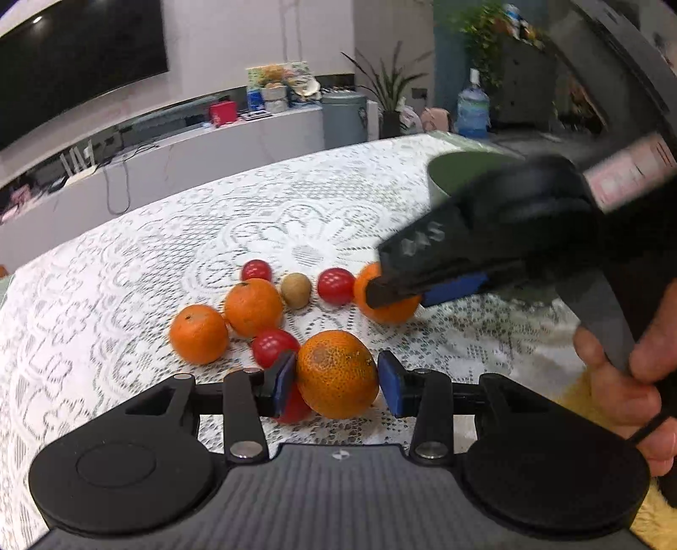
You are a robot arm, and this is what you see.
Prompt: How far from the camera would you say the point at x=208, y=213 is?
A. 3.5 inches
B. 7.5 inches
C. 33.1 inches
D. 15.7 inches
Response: D

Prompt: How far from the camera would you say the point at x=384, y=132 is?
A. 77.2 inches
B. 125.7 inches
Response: A

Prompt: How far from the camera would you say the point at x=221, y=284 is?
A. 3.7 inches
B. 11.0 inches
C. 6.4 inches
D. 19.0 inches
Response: B

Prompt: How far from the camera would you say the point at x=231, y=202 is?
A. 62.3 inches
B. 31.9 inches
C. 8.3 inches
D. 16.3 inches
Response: D

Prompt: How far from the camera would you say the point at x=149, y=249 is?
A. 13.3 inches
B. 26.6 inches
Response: A

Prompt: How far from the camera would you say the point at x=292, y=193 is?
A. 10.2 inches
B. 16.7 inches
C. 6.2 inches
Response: B

